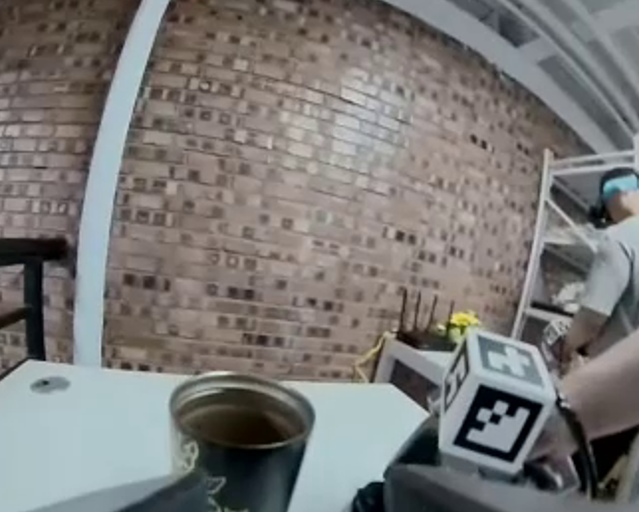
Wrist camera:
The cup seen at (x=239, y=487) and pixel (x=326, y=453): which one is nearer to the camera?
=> The cup seen at (x=239, y=487).
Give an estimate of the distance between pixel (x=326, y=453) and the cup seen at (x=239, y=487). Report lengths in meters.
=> 0.31 metres.
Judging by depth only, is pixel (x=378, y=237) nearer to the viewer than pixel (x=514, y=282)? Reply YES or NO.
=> YES.
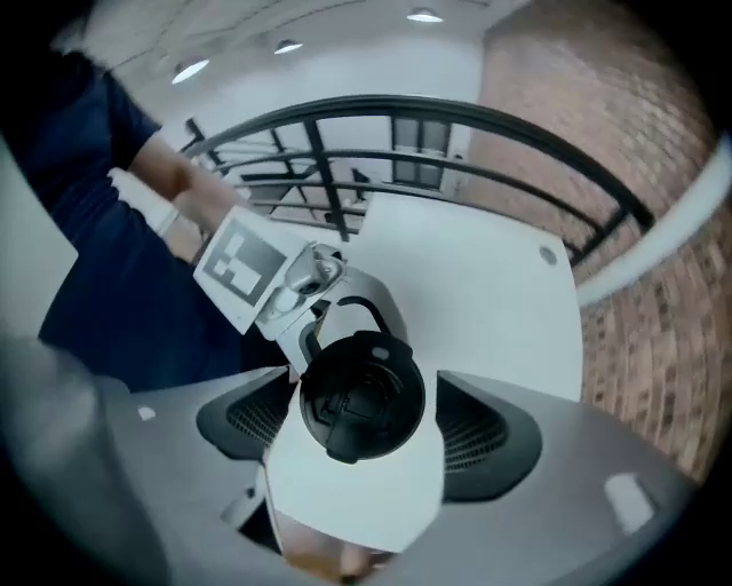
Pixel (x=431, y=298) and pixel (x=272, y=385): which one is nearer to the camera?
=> Pixel (x=272, y=385).
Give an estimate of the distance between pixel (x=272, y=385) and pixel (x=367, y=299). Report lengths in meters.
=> 0.10 metres.
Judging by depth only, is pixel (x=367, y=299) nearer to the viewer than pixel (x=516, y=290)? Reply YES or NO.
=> YES.
